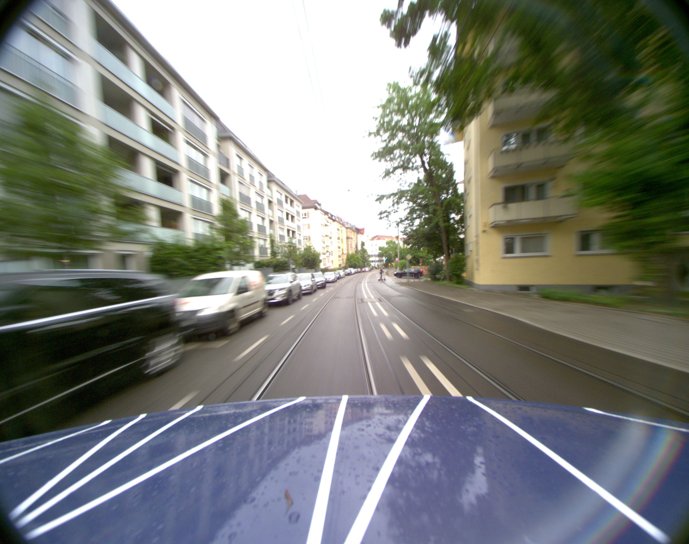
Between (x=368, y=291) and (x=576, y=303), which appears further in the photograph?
(x=368, y=291)

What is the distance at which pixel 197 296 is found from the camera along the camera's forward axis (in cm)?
760

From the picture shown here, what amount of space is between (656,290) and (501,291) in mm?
7366

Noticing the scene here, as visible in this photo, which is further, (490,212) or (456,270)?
(456,270)

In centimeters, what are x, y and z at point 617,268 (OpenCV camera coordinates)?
(1396, -34, 1245)

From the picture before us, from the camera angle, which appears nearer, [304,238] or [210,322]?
[210,322]

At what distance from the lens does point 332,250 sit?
239 ft

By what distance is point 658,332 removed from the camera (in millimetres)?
5952

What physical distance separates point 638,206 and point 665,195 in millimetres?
711

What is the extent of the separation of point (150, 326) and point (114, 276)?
36.9ft

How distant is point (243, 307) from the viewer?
7.36 metres

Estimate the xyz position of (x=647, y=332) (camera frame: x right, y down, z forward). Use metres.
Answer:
(7.50, 1.43, 6.01)

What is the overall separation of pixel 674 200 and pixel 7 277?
60.9 feet

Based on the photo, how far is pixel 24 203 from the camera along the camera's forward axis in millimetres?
5910

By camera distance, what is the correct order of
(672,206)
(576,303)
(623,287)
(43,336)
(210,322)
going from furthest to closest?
(623,287) > (576,303) > (672,206) > (210,322) > (43,336)

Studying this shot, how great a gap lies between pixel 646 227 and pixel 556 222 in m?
6.06

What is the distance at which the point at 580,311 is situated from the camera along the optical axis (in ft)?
28.0

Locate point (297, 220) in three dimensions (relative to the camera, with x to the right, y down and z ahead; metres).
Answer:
(-9.36, -10.61, 47.19)

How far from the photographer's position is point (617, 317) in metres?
7.38

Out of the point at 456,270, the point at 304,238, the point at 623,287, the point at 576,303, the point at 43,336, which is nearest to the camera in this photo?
the point at 43,336

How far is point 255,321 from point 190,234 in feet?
40.1

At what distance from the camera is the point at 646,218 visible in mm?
6875

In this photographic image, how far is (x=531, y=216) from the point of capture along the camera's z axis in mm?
12629
